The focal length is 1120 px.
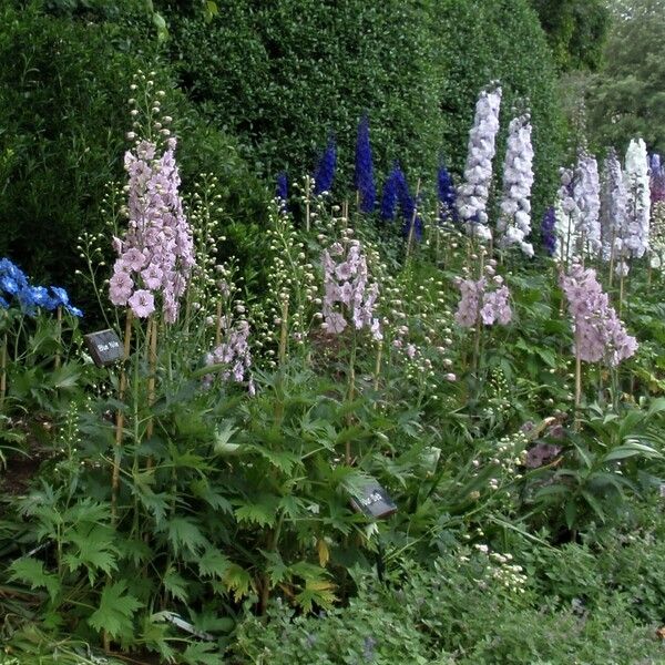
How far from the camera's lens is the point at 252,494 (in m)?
3.35

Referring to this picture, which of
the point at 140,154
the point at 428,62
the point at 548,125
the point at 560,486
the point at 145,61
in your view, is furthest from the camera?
the point at 548,125

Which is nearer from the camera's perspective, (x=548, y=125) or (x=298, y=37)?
(x=298, y=37)

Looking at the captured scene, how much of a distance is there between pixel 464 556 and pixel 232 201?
2.44 metres

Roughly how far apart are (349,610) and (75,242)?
2.16 meters

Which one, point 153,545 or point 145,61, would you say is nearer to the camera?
point 153,545

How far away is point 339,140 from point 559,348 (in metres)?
2.44

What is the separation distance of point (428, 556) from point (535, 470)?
70 centimetres

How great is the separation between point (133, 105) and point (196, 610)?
228 centimetres

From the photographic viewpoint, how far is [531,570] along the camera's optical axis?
12.6ft

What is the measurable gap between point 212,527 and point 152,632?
1.13ft

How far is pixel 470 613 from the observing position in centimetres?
337

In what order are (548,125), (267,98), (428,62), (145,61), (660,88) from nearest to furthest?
1. (145,61)
2. (267,98)
3. (428,62)
4. (548,125)
5. (660,88)

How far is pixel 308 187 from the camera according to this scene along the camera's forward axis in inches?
193

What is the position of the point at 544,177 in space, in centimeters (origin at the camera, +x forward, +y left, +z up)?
(1089, -207, 151)

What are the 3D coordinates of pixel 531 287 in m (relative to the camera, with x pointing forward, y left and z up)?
(6.27, -1.12, 0.25)

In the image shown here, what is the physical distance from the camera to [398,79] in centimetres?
790

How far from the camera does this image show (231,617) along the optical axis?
3.39 m

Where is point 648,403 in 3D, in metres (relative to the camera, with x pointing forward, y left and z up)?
(5.61, -1.59, -0.36)

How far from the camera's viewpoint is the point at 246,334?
162 inches

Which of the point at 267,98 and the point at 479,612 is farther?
the point at 267,98

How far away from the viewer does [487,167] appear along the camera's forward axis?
616 centimetres

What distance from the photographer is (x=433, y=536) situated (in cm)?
380
